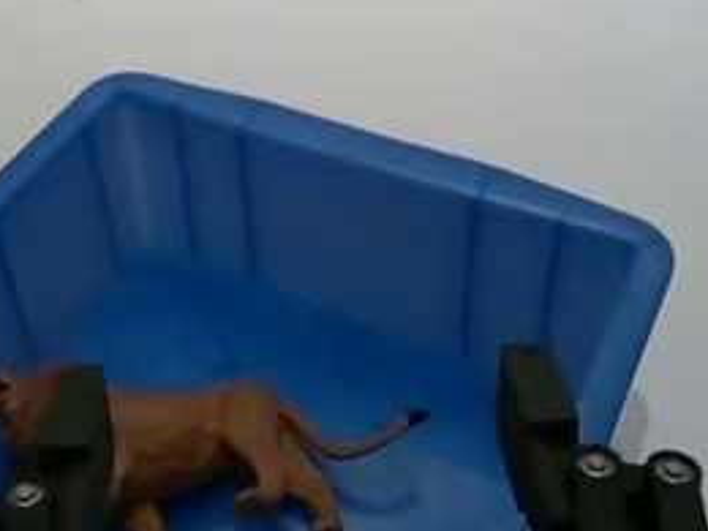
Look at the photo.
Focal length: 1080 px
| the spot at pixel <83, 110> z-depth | 12.6 inches |
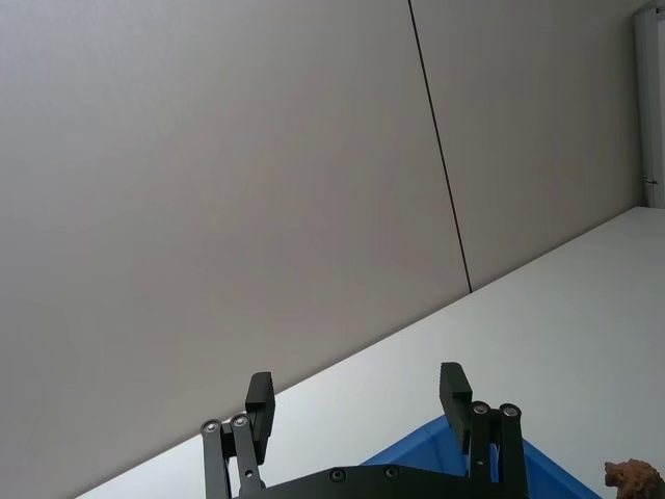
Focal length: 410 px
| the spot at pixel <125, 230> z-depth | 18.8 inches |
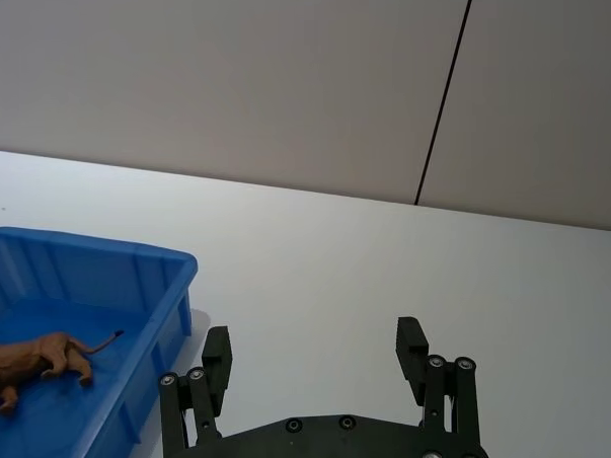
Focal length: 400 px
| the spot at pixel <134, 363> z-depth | 9.3 inches |
